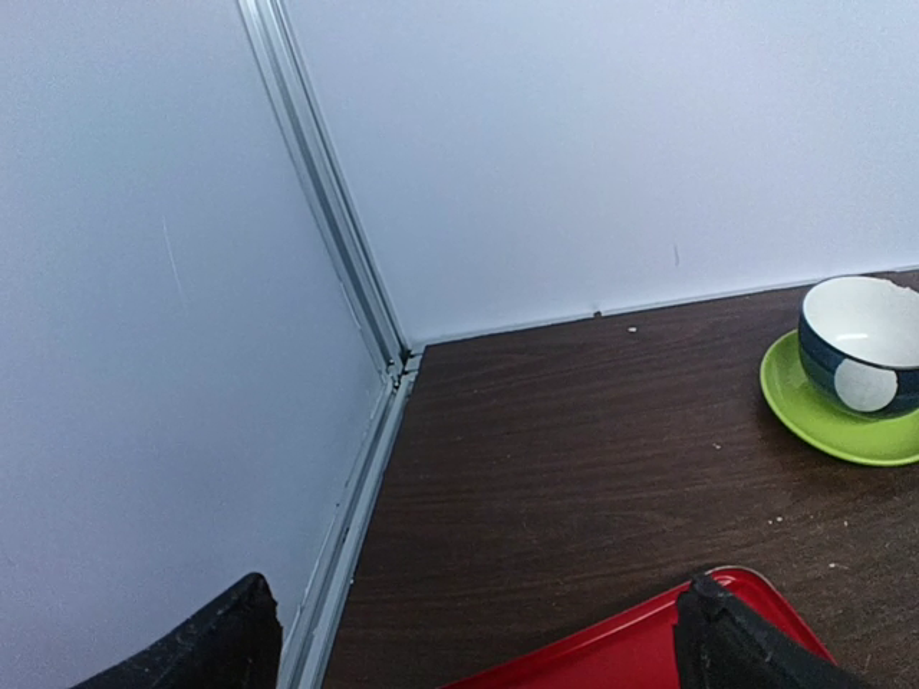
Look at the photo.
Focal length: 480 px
In normalised coordinates running from -1 at the left edge to +1 at the right edge, is the green saucer at x=879, y=444's horizontal coordinate positive or negative? Answer in JSON. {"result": "positive"}
Turning the picture 90 degrees anticlockwise into portrait, which half would hold the blue-white bowl at x=859, y=322, the top or bottom? Answer in JSON. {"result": "top"}
